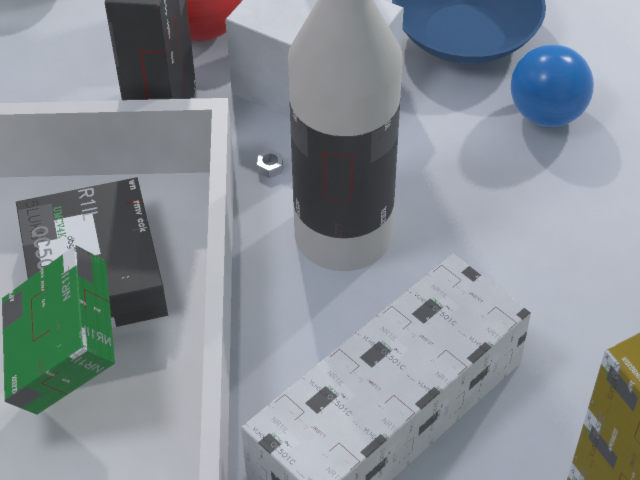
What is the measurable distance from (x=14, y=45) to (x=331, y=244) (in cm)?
37.1

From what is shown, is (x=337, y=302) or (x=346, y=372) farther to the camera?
(x=337, y=302)

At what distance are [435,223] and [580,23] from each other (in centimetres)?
26.6

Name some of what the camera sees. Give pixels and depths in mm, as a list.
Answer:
- bowl (471, 27): 1155 mm
- box (56, 331): 848 mm

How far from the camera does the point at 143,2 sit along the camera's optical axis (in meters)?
0.941

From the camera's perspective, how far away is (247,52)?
1062 mm

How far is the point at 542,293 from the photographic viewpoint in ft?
3.222

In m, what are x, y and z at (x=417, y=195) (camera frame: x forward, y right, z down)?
(1.042, 0.077, -0.035)

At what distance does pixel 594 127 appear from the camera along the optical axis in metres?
1.086

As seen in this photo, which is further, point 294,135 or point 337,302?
point 337,302

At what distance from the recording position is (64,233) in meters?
0.968

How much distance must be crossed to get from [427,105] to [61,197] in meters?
0.316

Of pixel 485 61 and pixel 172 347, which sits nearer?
pixel 172 347

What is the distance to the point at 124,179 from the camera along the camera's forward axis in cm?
105.1

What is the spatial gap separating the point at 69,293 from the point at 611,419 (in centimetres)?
38.4

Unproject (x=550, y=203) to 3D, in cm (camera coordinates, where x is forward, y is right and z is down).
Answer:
(103.6, 18.1, -2.9)

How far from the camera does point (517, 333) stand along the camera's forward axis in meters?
0.899

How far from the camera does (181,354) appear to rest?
3.108 ft
